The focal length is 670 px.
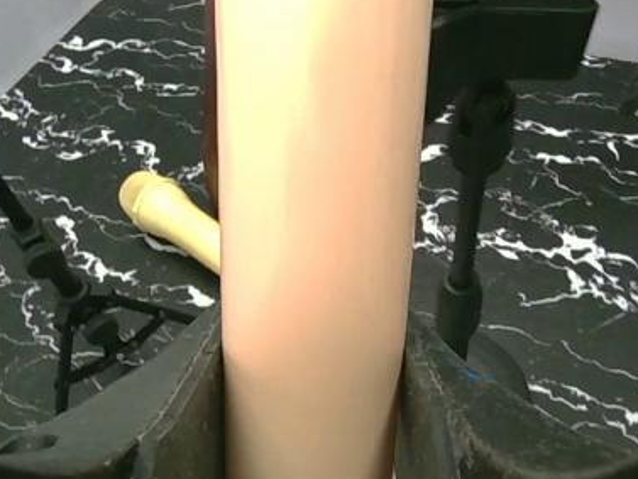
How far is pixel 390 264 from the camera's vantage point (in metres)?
0.10

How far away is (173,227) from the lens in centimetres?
53.2

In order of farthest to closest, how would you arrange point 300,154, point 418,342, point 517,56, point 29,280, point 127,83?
point 127,83 → point 29,280 → point 517,56 → point 418,342 → point 300,154

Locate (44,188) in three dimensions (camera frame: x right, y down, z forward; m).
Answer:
(-0.260, -0.048, 0.626)

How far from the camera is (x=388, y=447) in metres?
0.12

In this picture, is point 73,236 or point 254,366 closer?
point 254,366

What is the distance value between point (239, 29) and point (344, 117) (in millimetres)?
20

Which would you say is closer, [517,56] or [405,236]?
[405,236]

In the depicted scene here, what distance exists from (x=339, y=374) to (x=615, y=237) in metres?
0.48

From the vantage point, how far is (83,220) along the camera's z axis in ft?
1.95

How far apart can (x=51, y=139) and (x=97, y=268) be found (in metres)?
0.19

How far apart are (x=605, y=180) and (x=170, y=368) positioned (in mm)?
531

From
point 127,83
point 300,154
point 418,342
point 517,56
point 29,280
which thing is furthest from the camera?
point 127,83

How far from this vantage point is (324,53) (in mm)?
89

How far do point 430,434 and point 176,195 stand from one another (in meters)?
0.48

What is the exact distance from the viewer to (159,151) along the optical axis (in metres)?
0.64

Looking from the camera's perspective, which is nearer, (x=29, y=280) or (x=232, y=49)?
(x=232, y=49)

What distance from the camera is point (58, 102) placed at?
0.71 metres

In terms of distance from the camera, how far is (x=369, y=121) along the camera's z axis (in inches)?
3.67

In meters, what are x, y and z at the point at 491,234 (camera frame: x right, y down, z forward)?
(0.139, -0.004, 0.535)

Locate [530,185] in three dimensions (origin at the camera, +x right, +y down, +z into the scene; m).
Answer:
(0.180, -0.046, 0.563)

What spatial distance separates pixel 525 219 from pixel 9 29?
1.910 feet

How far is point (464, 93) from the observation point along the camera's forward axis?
23.7 centimetres
